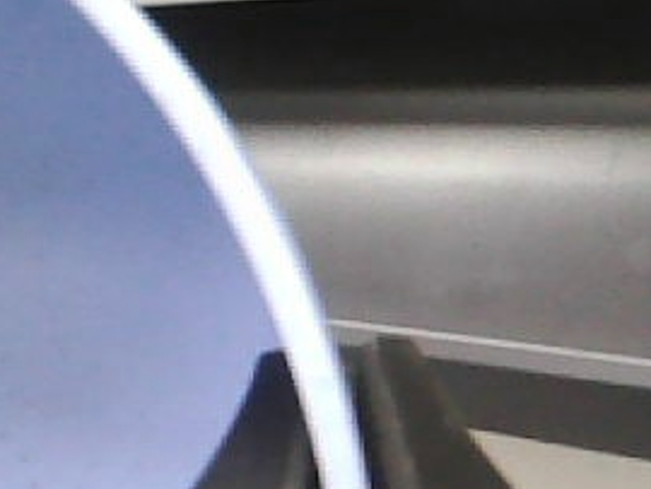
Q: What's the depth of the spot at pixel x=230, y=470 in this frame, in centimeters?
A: 9.1
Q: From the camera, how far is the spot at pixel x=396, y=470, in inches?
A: 3.5
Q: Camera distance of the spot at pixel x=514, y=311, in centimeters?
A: 35.2
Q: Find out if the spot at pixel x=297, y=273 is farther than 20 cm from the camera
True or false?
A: False
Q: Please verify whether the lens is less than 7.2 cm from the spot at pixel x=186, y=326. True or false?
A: False
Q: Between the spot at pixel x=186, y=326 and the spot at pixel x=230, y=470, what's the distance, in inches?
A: 2.1
